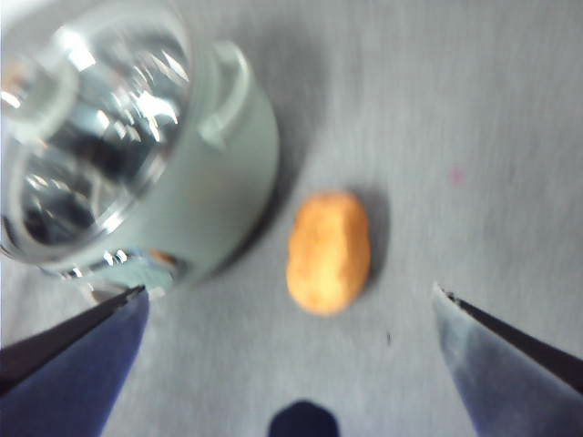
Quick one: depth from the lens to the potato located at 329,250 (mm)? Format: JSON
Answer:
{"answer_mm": 286}
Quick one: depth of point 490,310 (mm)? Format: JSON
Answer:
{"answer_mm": 273}
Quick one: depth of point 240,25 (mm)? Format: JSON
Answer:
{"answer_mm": 494}
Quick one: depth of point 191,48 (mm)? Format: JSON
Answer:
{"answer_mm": 286}
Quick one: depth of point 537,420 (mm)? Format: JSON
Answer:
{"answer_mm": 83}
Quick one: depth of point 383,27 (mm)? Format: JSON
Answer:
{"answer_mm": 391}
